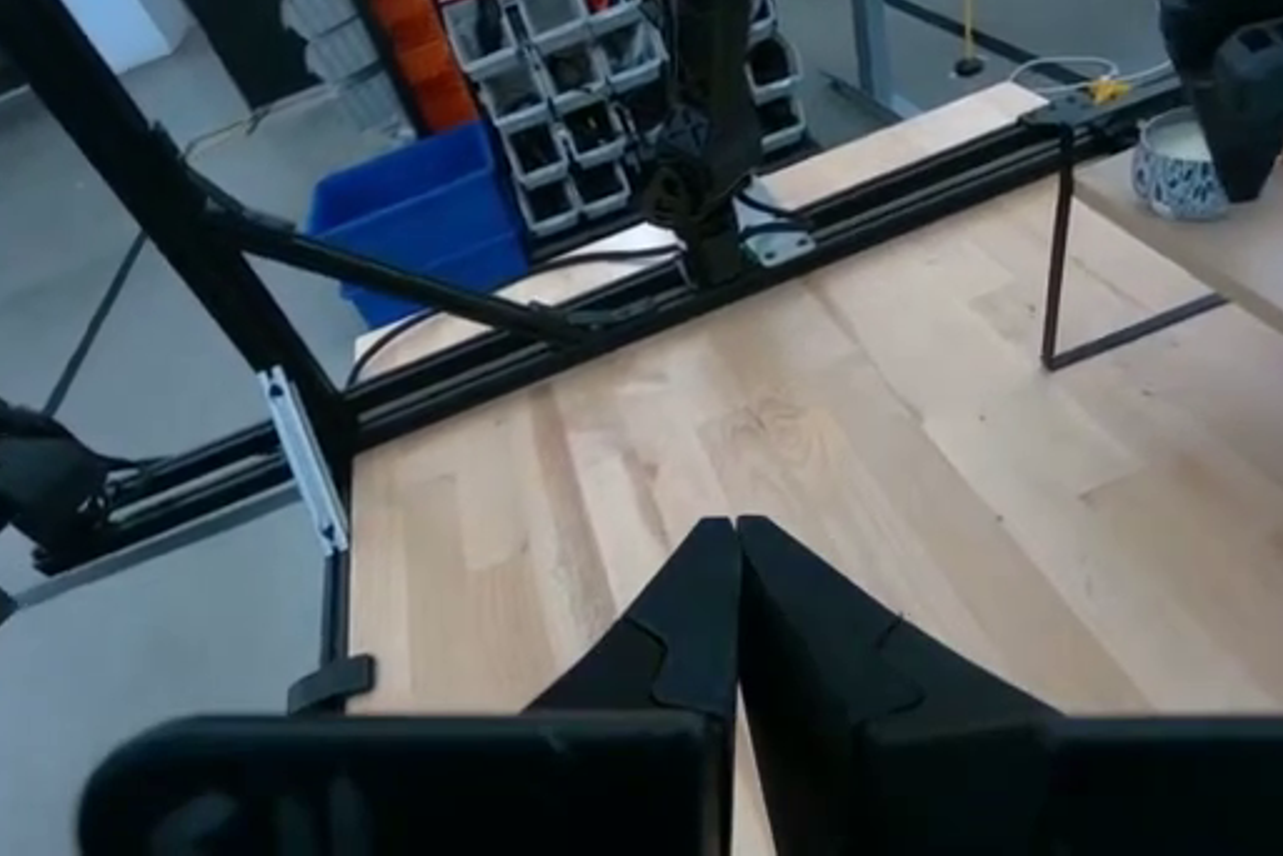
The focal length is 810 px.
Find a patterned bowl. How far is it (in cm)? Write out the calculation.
Position in the image: (1179, 188)
Opposite edges: (1153, 120), (1190, 219)
Apparent size = sqrt((1190 - 1153)^2 + (219 - 120)^2) = 106 px
Physical size: about 5.4 cm
Distance from the camera = focal length * physical size / apparent size = 810 * 5.4 / 106 = 41.3 cm
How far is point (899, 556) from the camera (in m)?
0.482
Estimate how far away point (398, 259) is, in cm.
224.1
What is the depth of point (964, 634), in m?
0.437
